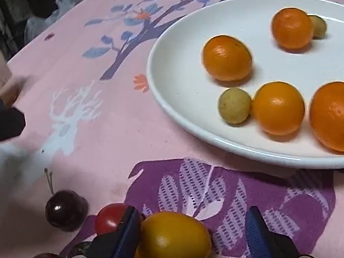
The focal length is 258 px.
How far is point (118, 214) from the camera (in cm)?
13.9
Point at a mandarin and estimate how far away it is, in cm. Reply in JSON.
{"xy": [341, 118], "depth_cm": 13.2}
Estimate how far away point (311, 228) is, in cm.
13.3
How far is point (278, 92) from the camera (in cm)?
15.4
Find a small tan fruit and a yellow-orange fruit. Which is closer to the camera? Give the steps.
Small tan fruit: pixel (234, 105), depth ≈ 17.1 cm
Yellow-orange fruit: pixel (172, 245), depth ≈ 11.7 cm
Depths: 11.7 < 17.1
Closer to the camera: yellow-orange fruit
